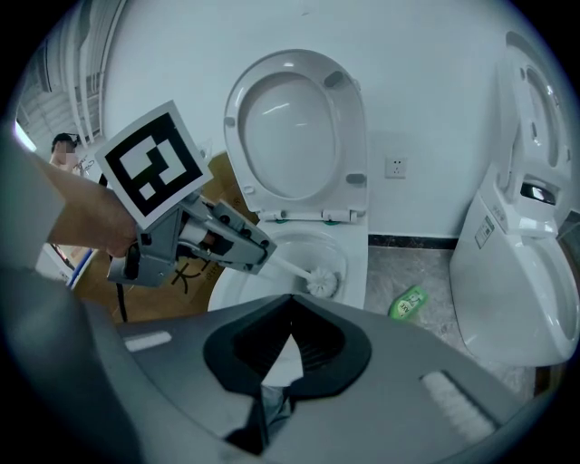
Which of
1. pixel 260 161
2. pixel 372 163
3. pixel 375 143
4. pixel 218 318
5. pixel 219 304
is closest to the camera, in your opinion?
pixel 218 318

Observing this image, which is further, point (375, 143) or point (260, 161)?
point (375, 143)

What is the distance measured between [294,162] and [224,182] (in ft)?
0.947

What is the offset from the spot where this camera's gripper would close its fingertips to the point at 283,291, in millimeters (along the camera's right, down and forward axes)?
(-30, 160, 332)

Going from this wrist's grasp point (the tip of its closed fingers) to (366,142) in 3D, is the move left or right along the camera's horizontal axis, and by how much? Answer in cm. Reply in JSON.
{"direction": "right", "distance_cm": 14.2}

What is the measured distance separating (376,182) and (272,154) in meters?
0.420

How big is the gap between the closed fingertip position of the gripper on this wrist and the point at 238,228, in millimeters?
93

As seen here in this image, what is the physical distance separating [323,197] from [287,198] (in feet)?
0.304

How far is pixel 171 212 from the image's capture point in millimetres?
76

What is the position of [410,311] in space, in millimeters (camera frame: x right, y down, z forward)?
(466, 331, 397)

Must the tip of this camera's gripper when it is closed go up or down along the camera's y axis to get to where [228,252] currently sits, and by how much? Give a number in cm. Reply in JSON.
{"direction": "up", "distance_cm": 2.9}

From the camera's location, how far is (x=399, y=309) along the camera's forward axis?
1.377ft

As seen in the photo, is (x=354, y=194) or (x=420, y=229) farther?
(x=420, y=229)

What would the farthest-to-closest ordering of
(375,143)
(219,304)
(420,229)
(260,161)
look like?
(420,229) → (375,143) → (260,161) → (219,304)

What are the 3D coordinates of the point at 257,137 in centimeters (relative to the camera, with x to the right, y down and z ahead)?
(-9.1, -23.1, 29.8)

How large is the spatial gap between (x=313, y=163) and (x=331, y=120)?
0.098 meters

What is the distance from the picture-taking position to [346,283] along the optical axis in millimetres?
245

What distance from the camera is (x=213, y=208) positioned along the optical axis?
149 mm

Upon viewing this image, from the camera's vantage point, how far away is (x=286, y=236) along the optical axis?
43.0 cm

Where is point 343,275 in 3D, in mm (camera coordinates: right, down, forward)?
(124, 117, 324)

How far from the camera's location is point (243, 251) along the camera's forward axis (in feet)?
0.485

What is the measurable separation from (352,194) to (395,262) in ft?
1.869

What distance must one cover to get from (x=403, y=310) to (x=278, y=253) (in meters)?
0.551

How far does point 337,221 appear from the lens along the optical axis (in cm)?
35.9

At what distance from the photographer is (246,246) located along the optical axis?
0.148 meters

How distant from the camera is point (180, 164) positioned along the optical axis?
0.069m

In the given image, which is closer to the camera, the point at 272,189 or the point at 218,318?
the point at 218,318
